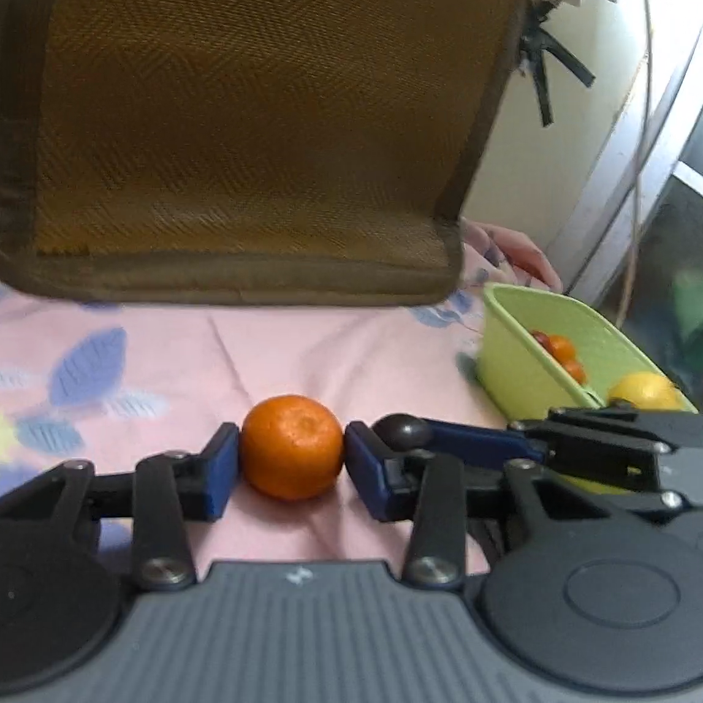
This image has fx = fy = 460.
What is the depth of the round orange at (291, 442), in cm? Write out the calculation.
Actual size ≈ 3.7 cm
Edges: (291, 395), (291, 501)
Size in the image = 501 - 395 = 106 px
Depth = focal length · actual size / size in the image = 460 · 3.7 / 106 = 16.1 cm
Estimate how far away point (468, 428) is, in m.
0.169
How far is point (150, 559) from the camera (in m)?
0.063
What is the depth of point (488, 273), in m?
0.404
